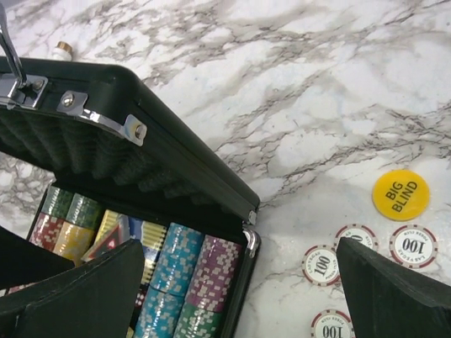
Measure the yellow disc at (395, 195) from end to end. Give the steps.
Actual span ≈ 5.0 cm
Edge pixels: (373, 195), (429, 195)
Apparent span = 429 - 373 = 56 px
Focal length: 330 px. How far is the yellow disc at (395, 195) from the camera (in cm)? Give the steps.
Distance from the camera = focal length × actual span / apparent span = 330 × 5.0 / 56 = 29.5 cm
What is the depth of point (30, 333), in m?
0.073
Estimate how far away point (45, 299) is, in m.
0.082
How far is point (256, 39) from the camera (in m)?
0.418
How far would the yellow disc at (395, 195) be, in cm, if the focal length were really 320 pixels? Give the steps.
Distance from the camera = focal length × actual span / apparent span = 320 × 5.0 / 56 = 28.6 cm
